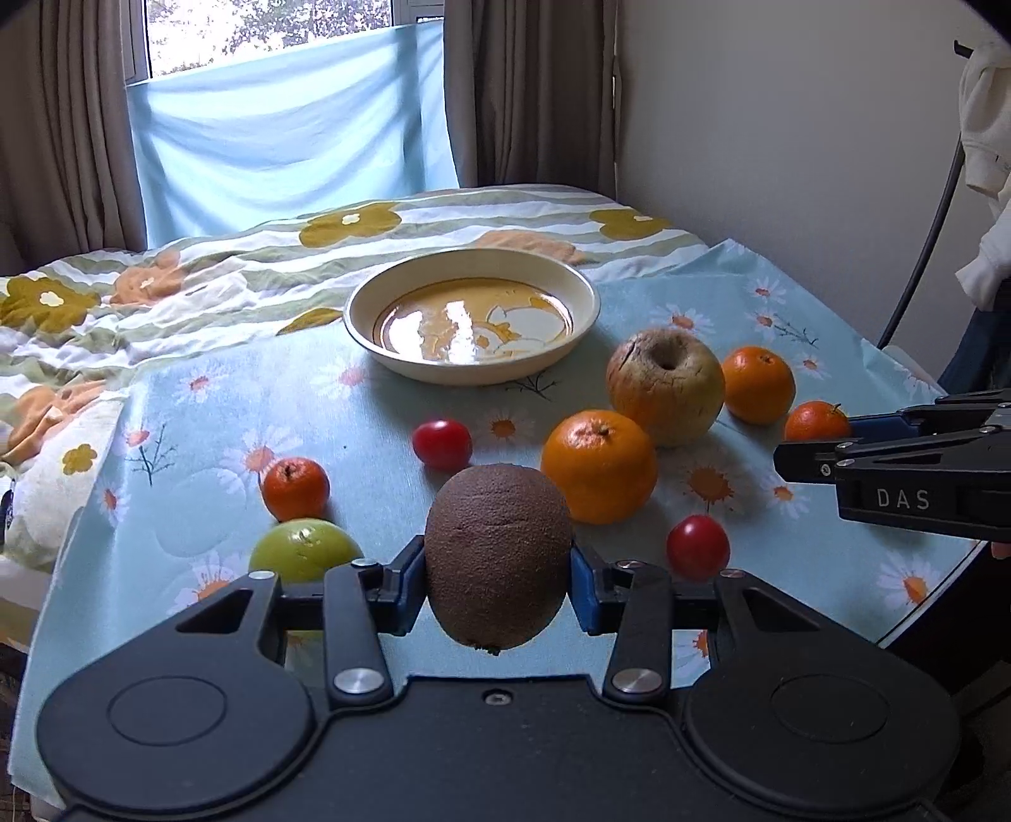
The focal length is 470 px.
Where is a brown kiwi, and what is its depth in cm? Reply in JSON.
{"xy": [500, 526], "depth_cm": 12.4}
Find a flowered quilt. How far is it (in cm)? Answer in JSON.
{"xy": [300, 275], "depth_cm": 88.8}
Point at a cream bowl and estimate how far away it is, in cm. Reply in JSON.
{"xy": [447, 367], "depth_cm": 28.7}
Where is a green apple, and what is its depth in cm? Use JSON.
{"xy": [296, 549], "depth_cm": 17.9}
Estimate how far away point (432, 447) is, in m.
0.26
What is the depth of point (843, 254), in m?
0.72
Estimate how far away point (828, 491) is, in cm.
25.2
